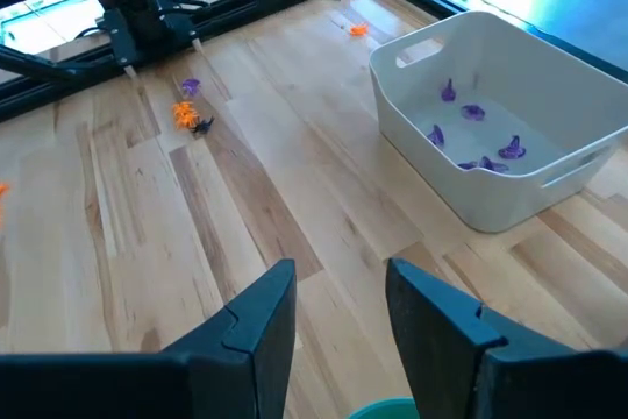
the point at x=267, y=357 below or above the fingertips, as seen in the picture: below
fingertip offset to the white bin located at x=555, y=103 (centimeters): right 21.0, then up 2.7, then forward 25.5
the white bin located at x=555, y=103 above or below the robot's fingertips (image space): above
